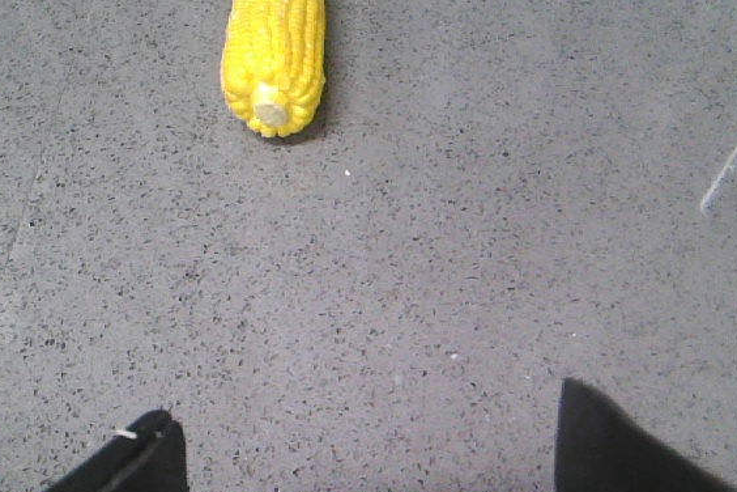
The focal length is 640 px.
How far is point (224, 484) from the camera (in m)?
0.244
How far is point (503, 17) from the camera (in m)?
0.394
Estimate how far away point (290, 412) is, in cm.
25.9
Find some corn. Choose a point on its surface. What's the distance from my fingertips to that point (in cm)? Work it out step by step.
Where the fingertips would meet: pixel (379, 453), depth ≈ 11.7 cm
Corn: pixel (272, 55), depth ≈ 30.5 cm
Forward = object depth - fingertip depth = 30.5 - 11.7 = 18.8 cm
Right of the fingertips ≈ -4.6 cm
Down from the fingertips ≈ -13.6 cm
Distance = √(forward² + right² + down²) = √(18.8² + (-4.6)² + (-13.6)²) = 23.7 cm
